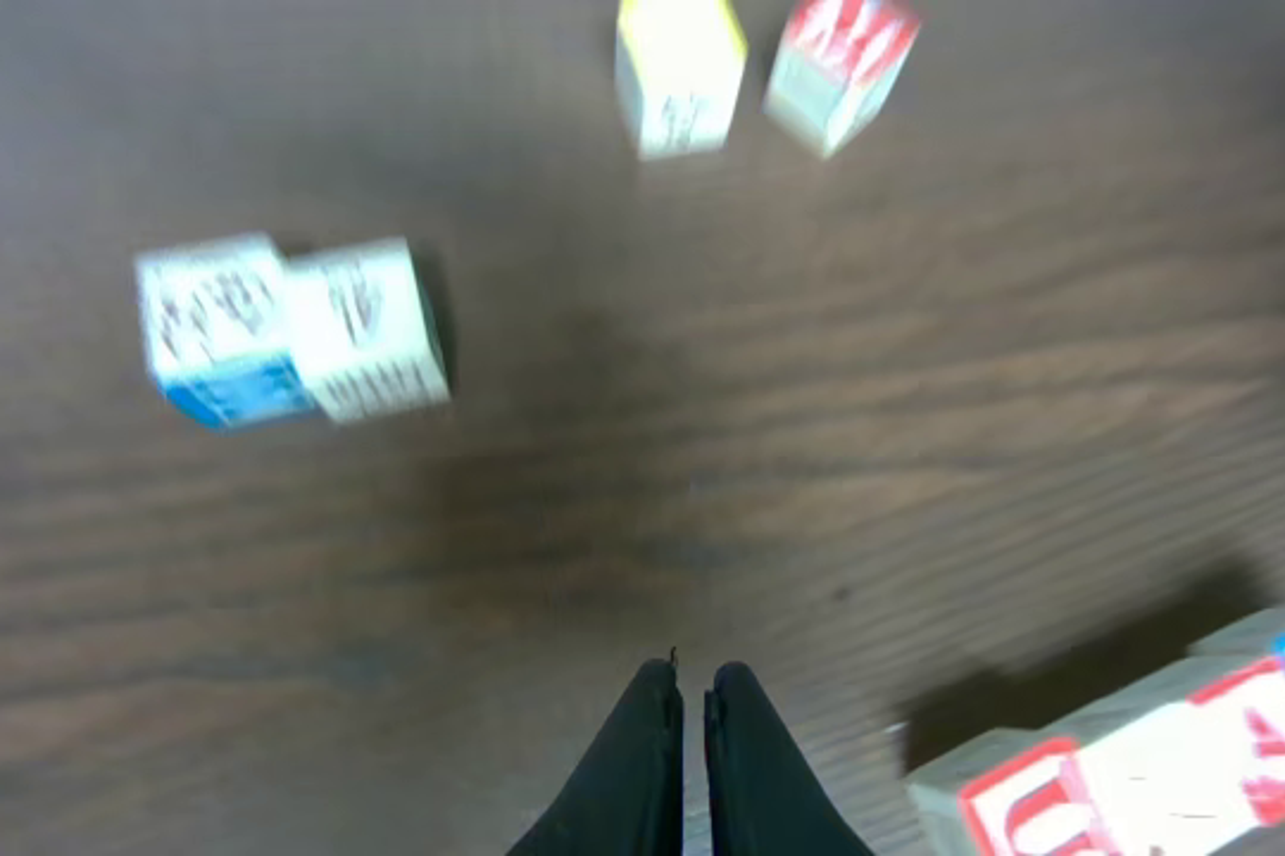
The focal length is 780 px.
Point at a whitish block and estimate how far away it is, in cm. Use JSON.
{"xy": [365, 348], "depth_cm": 17.7}
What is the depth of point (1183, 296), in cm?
25.0
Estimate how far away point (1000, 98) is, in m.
0.268
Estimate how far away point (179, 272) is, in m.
0.178
